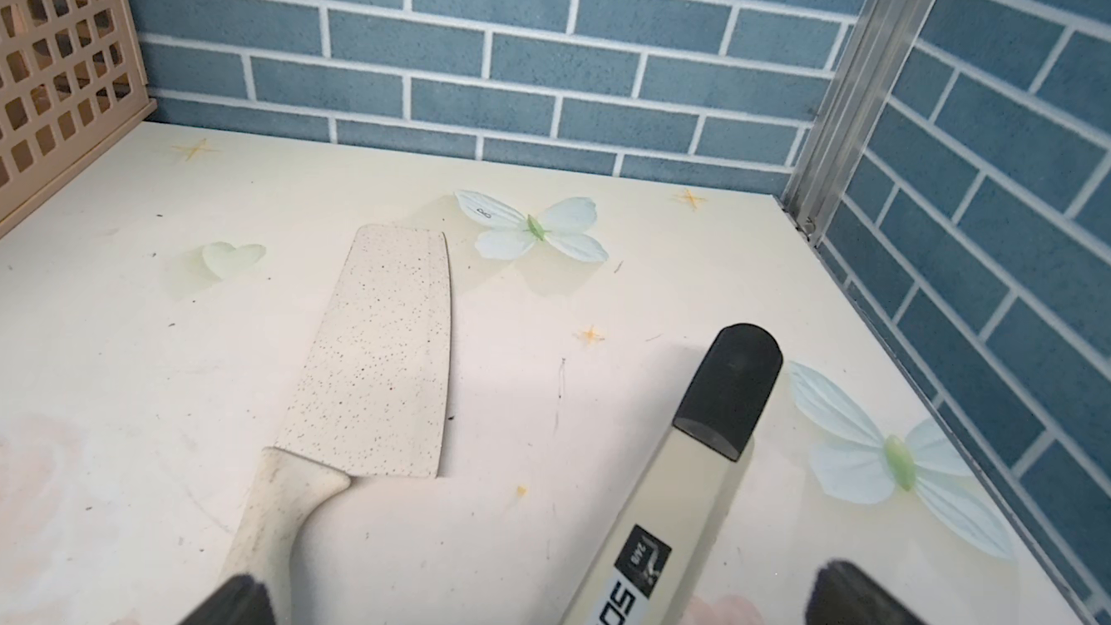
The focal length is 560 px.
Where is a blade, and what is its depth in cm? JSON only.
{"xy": [365, 419], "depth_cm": 25.0}
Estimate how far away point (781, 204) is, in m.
0.53
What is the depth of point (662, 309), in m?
0.35
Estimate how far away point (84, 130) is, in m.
0.37
